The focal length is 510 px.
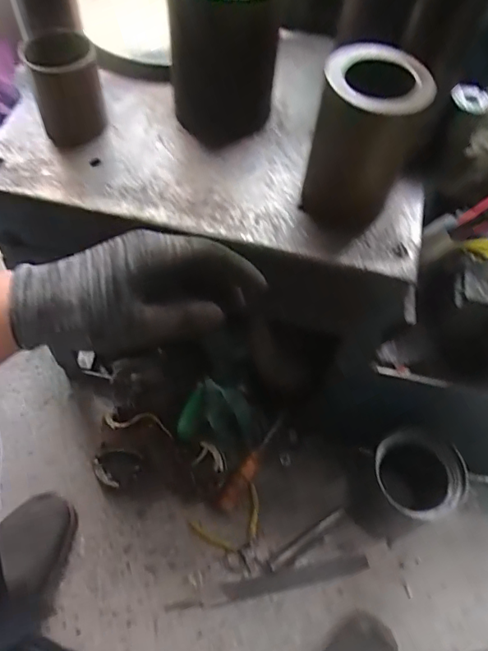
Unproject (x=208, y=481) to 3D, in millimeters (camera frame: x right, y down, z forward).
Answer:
(-53, 230, 753)

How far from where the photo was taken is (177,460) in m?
0.749

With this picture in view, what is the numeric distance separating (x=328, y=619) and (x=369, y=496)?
0.178m

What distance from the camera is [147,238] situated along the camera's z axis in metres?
0.346

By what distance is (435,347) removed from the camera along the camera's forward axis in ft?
2.016

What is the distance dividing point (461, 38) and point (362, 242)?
0.192 m

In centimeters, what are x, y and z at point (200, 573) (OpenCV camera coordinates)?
(-6.3, 35.3, 72.6)

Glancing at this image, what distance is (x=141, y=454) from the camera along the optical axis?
29.50 inches

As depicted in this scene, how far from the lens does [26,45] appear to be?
0.508m

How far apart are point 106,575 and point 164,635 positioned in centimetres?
11.7

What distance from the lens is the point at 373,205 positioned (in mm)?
493

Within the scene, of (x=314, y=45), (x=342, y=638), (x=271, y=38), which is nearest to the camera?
(x=271, y=38)

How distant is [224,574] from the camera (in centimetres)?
72.8

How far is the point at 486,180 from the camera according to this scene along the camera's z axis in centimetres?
65.7

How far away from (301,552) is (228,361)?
30.3cm

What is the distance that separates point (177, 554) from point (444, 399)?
43.5 cm

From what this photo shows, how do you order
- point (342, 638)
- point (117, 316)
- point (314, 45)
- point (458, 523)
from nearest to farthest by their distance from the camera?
1. point (117, 316)
2. point (314, 45)
3. point (342, 638)
4. point (458, 523)

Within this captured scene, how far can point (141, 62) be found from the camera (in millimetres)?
577

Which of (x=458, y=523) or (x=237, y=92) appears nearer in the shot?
(x=237, y=92)

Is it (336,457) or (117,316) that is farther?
(336,457)

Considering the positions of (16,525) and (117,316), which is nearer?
(117,316)

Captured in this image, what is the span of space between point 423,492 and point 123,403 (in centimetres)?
50.8

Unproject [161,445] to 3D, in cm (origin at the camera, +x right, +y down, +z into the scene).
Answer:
(-12.1, 17.5, 74.6)
